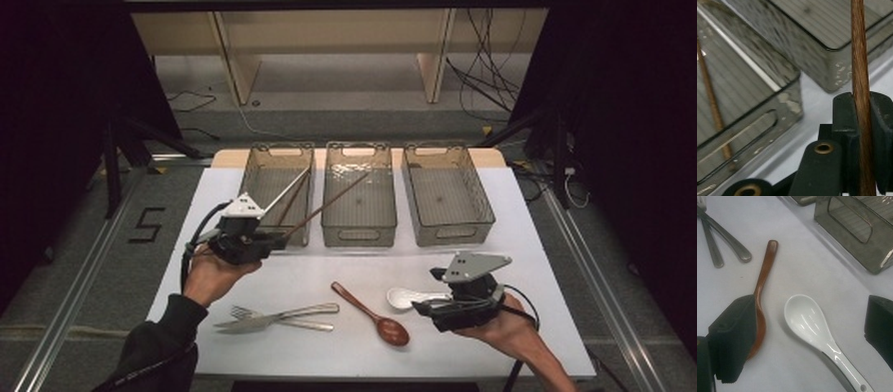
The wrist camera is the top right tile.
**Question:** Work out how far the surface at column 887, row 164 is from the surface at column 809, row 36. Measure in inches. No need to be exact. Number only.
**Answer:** 6

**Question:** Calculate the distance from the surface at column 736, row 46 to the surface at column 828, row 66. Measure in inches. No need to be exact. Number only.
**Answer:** 5

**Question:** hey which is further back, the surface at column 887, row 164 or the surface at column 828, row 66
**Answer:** surface at column 828, row 66

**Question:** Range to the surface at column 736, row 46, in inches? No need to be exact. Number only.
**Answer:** 12

